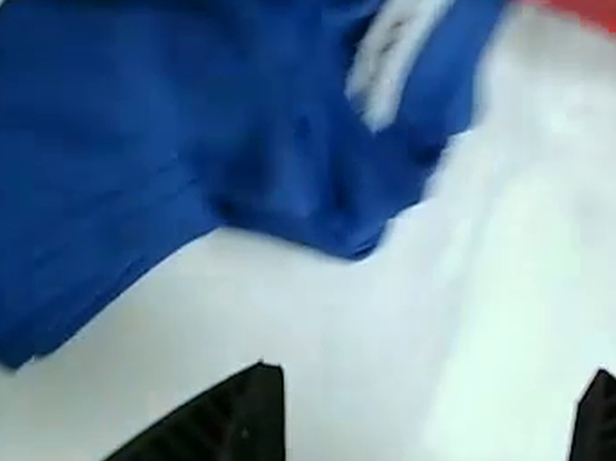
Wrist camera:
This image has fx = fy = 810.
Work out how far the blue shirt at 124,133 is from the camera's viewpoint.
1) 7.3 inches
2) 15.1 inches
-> 1) 7.3 inches
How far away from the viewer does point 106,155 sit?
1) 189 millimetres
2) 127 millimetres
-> 1) 189 millimetres
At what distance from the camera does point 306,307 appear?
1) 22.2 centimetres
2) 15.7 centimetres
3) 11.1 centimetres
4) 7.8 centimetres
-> 1) 22.2 centimetres
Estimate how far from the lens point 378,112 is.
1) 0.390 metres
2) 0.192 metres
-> 2) 0.192 metres
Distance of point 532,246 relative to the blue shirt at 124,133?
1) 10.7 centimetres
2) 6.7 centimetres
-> 1) 10.7 centimetres
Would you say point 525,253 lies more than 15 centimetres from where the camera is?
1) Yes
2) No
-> 1) Yes
